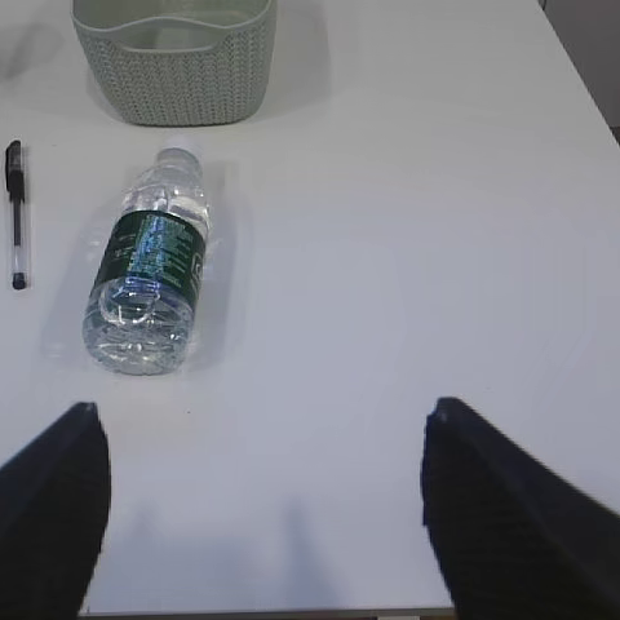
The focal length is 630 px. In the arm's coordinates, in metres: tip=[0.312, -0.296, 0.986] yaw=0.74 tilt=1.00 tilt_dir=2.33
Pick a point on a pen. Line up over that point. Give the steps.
Pen: pixel (14, 171)
Spot straight below the gripper: (272, 587)
Gap right in the picture ≈ -0.189 m
Gap up in the picture ≈ 0.299 m
Picture right, in the arm's axes = (cos(yaw), sin(yaw)) = (cos(0.74), sin(0.74)) = (0.738, 0.674)
Picture up, in the arm's axes = (-sin(yaw), cos(yaw)) = (-0.674, 0.738)
Move = gap right × picture right + gap up × picture up = -0.189 × (0.738, 0.674) + 0.299 × (-0.674, 0.738) = (-0.341, 0.093) m
Goal = tip + move = (0.312, -0.296) + (-0.341, 0.093) = (-0.029, -0.203) m
Length of the move = √((-0.341)² + 0.093²) = 0.353 m
Already lined up (within 0.02 m)? 0.353 ≥ 0.02, so no
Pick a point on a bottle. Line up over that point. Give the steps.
Bottle: pixel (138, 322)
Spot straight below the gripper: (272, 587)
Gap right in the picture ≈ -0.068 m
Gap up in the picture ≈ 0.126 m
Picture right, in the arm's axes = (cos(yaw), sin(yaw)) = (cos(0.74), sin(0.74)) = (0.738, 0.674)
Picture up, in the arm's axes = (-sin(yaw), cos(yaw)) = (-0.674, 0.738)
Move = gap right × picture right + gap up × picture up = -0.068 × (0.738, 0.674) + 0.126 × (-0.674, 0.738) = (-0.135, 0.047) m
Goal = tip + move = (0.312, -0.296) + (-0.135, 0.047) = (0.177, -0.249) m
Length of the move = √((-0.135)² + 0.047²) = 0.143 m
Already lined up (within 0.02 m)? 0.143 ≥ 0.02, so no
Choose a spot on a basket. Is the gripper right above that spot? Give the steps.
Basket: pixel (176, 63)
Spot straight below the gripper: (272, 587)
Gap right in the picture ≈ -0.061 m
Gap up in the picture ≈ 0.345 m
Picture right, in the arm's axes = (cos(yaw), sin(yaw)) = (cos(0.74), sin(0.74)) = (0.738, 0.674)
Picture up, in the arm's axes = (-sin(yaw), cos(yaw)) = (-0.674, 0.738)
Move = gap right × picture right + gap up × picture up = -0.061 × (0.738, 0.674) + 0.345 × (-0.674, 0.738) = (-0.278, 0.213) m
Goal = tip + move = (0.312, -0.296) + (-0.278, 0.213) = (0.034, -0.083) m
Length of the move = √((-0.278)² + 0.213²) = 0.350 m
Lined up (within 0.02 m)? 0.350 ≥ 0.02, so no
